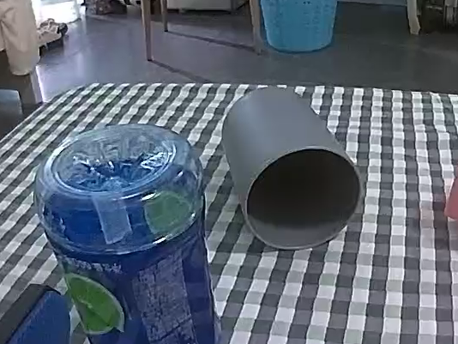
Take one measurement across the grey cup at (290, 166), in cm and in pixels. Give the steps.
Physical size ≈ 11.3 cm
Endpoints: (264, 86), (317, 245)
Apparent size = √((317 − 264)² + (245 − 86)²) = 168 px
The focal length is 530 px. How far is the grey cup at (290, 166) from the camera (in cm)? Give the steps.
Depth = focal length × physical size / apparent size = 530 × 11.3 / 168 = 35.6 cm
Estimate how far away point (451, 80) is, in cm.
190.6
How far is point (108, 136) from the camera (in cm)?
21.9
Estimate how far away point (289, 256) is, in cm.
31.1
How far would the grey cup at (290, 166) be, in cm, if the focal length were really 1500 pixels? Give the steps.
Depth = focal length × physical size / apparent size = 1500 × 11.3 / 168 = 100.9 cm
